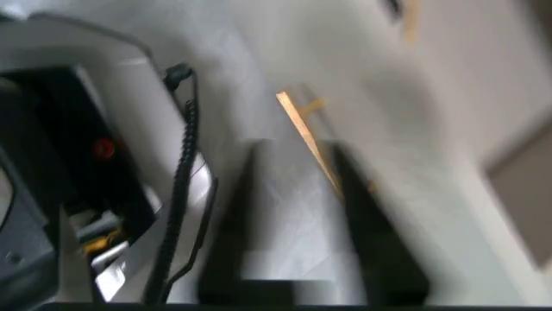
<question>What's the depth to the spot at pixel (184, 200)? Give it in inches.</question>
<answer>18 inches</answer>
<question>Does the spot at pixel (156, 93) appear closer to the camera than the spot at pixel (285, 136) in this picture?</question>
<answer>yes</answer>
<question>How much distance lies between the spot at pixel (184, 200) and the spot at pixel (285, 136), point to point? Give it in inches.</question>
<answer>14 inches</answer>
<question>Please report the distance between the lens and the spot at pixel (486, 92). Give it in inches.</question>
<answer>14 inches</answer>
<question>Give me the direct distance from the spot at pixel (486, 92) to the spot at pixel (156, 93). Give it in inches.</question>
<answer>19 inches</answer>
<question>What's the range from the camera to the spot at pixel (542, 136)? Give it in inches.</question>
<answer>14 inches</answer>
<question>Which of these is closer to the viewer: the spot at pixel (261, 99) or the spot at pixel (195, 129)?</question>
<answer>the spot at pixel (195, 129)</answer>
